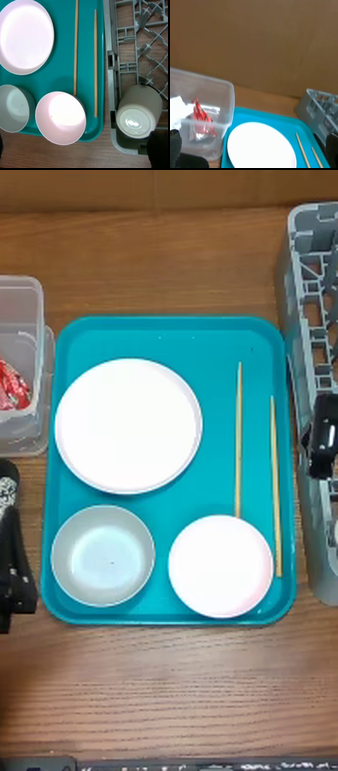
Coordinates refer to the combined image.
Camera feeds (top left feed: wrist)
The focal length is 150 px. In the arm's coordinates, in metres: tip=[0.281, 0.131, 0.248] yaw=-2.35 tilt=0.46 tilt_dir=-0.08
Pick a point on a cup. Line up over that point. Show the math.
Cup: at (139, 112)
Spot straight below the gripper: (109, 90)
Gap right in the image ≈ 0.052 m
Gap up in the image ≈ -0.017 m
Image right, in the arm's axes = (cos(yaw), sin(yaw)) = (cos(-2.35), sin(-2.35)) = (-0.703, -0.711)
Image up, in the arm's axes = (-sin(yaw), cos(yaw)) = (0.711, -0.703)
Move = gap right · image right + gap up · image up = 0.052 · (-0.703, -0.711) + (-0.017) · (0.711, -0.703) = (-0.049, -0.025) m
Target = tip + move = (0.281, 0.131) + (-0.049, -0.025) = (0.232, 0.106) m
Distance to move = √((-0.049)² + (-0.025)²) = 0.055 m
Lined up already (within 0.02 m)? 0.055 ≥ 0.02, so no
